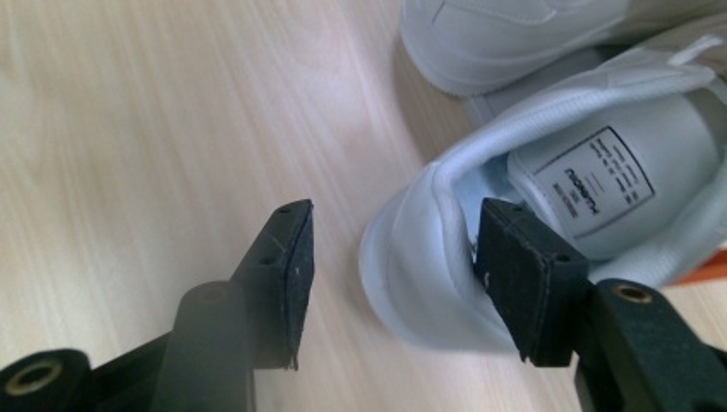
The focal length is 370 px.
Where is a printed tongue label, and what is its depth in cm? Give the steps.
Position in the image: (592, 175)
Opposite edges: (573, 148), (617, 219)
Span in pixels = √((617 - 573)² + (219 - 148)²) = 84 px
True span ≈ 3.2 cm
Distance = focal length × true span / span in pixels = 370 × 3.2 / 84 = 14.1 cm
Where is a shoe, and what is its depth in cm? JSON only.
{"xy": [662, 232], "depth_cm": 12.7}
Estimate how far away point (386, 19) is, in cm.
24.5
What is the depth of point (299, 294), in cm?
8.5
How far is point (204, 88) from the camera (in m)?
0.23
